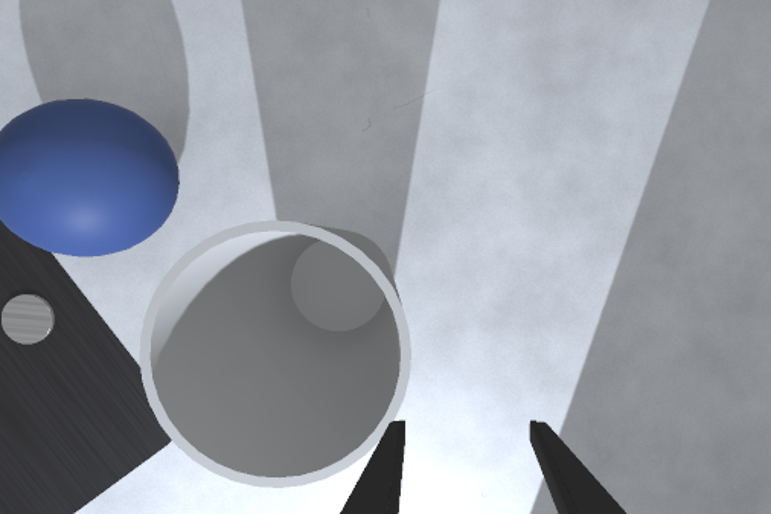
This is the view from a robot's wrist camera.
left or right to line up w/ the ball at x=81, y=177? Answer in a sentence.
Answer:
To reach the ball at x=81, y=177, the hand has to go left.
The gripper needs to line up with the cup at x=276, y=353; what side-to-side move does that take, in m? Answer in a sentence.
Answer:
To be in line with the cup at x=276, y=353, the fingertips should slide 0.073 m left.
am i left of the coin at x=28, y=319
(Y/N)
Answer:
N.
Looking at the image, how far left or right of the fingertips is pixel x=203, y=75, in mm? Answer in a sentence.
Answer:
The horizontal offset in the image from the tool tip to pixel x=203, y=75 is 122 mm left.
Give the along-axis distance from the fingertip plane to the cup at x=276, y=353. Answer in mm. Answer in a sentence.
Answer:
The along-axis distance from the fingertips to the cup at x=276, y=353 works out to 73 mm.
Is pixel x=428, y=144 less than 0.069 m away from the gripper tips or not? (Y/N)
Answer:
N.
